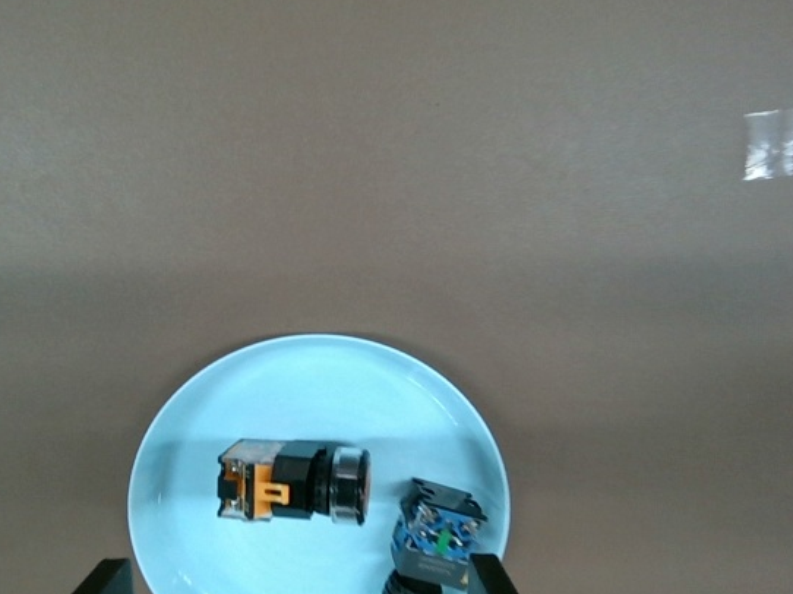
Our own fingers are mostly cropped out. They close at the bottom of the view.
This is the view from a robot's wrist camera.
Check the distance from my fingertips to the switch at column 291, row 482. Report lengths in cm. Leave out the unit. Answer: 8.4
